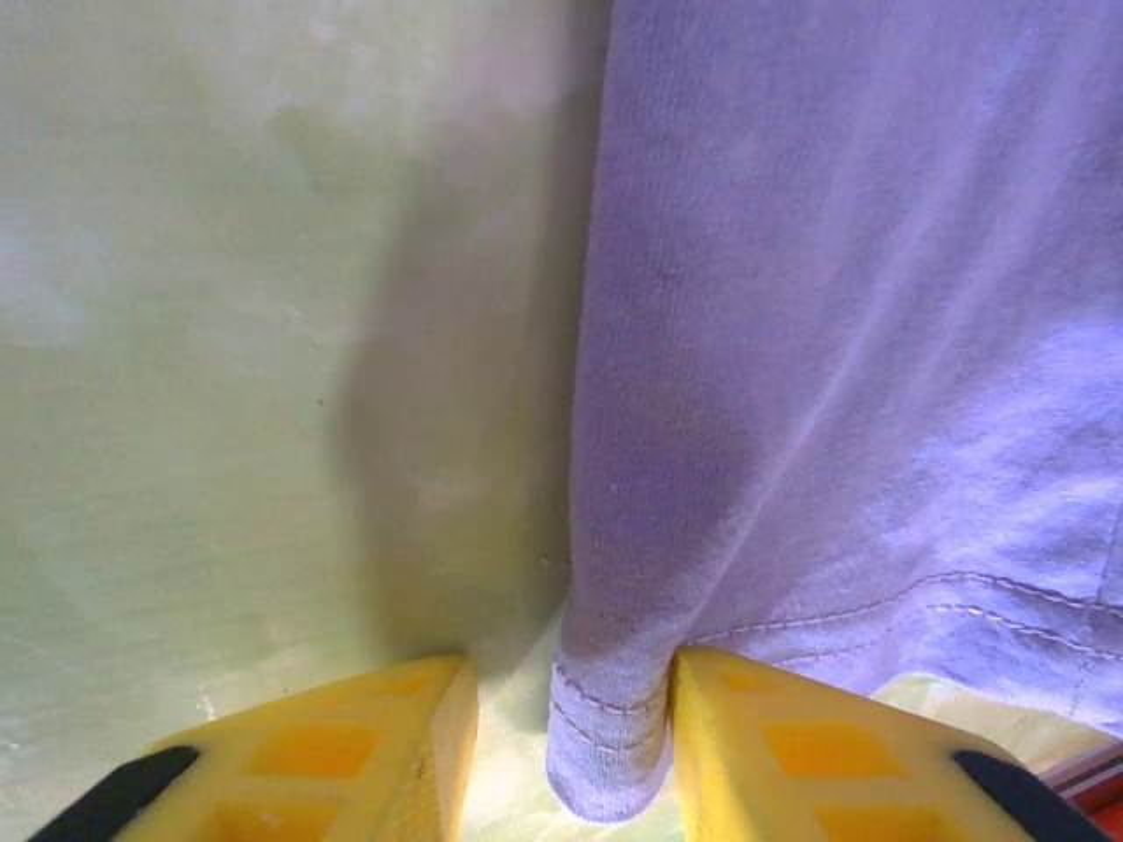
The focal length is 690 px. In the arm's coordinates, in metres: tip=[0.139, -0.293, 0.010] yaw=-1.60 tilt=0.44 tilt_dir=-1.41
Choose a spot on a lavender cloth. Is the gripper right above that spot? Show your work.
Lavender cloth: at (848, 420)
Where the gripper would land: (569, 635)
Error right in the image ≈ 0.038 m
Error up in the image ≈ 0.028 m
Image right, in the arm's axes = (cos(yaw), sin(yaw)) = (cos(-1.60), sin(-1.60)) = (-0.029, -1.000)
Image up, in the arm's axes = (-sin(yaw), cos(yaw)) = (1.000, -0.029)
Move = error right * image right + error up * image up = 0.038 * (-0.029, -1.000) + 0.028 * (1.000, -0.029) = (0.027, -0.039) m
New position = tip + move = (0.139, -0.293) + (0.027, -0.039) = (0.166, -0.332) m
Length of the move = sqrt(0.027^2 + (-0.039)^2) = 0.047 m
Lined up (within 0.02 m)? 0.047 >= 0.02, so no
